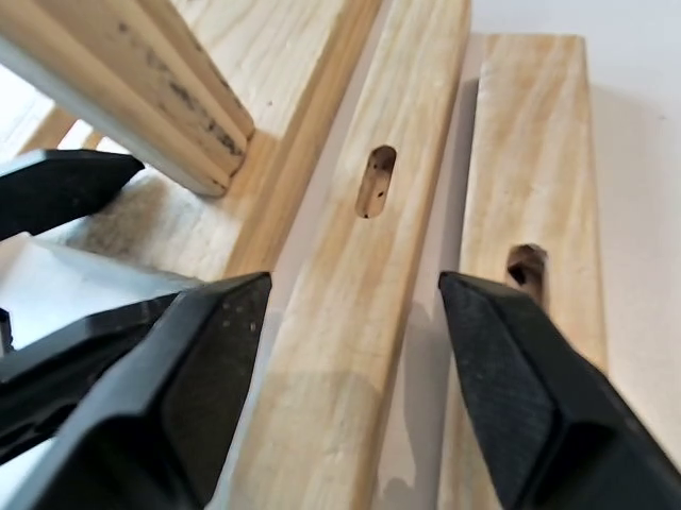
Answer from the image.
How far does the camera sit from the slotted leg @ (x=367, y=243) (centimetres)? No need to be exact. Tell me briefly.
The camera sees the slotted leg @ (x=367, y=243) at a depth of 10 cm.
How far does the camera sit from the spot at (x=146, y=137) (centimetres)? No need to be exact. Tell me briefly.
The camera sees the spot at (x=146, y=137) at a depth of 9 cm.
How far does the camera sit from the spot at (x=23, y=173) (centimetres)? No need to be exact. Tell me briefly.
The camera sees the spot at (x=23, y=173) at a depth of 13 cm.
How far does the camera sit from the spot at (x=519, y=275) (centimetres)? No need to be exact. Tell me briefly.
The camera sees the spot at (x=519, y=275) at a depth of 10 cm.
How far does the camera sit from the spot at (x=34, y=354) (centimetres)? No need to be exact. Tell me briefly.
The camera sees the spot at (x=34, y=354) at a depth of 8 cm.
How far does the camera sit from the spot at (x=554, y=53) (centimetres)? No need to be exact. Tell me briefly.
The camera sees the spot at (x=554, y=53) at a depth of 12 cm.
